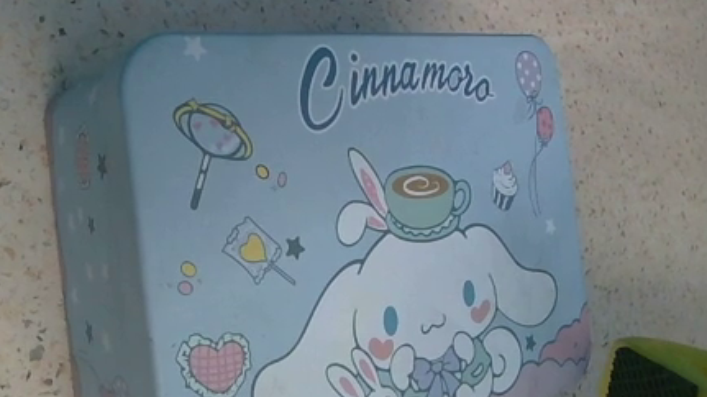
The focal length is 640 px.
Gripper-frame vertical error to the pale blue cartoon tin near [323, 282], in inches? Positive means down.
1.6

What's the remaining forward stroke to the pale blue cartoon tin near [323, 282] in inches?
2.6

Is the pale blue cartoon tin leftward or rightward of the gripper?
right

